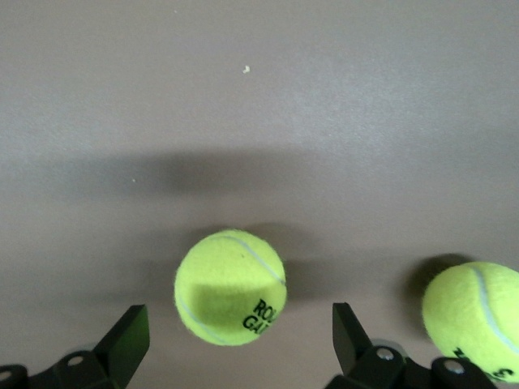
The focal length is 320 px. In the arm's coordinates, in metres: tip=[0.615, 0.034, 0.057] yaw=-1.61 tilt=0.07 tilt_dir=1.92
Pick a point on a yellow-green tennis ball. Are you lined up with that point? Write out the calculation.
Yellow-green tennis ball: pixel (229, 279)
Spot straight below the gripper: (240, 309)
Gap right in the image ≈ -0.007 m
Gap up in the image ≈ 0.015 m
Image right, in the arm's axes = (cos(yaw), sin(yaw)) = (cos(-1.61), sin(-1.61)) = (-0.039, -0.999)
Image up, in the arm's axes = (-sin(yaw), cos(yaw)) = (0.999, -0.039)
Move = gap right × image right + gap up × image up = -0.007 × (-0.039, -0.999) + 0.015 × (0.999, -0.039) = (0.015, 0.006) m
New position = tip + move = (0.615, 0.034) + (0.015, 0.006) = (0.630, 0.040) m
Distance to move = √(0.015² + 0.006²) = 0.016 m
Lined up (within 0.02 m)? 0.016 < 0.02, so yes
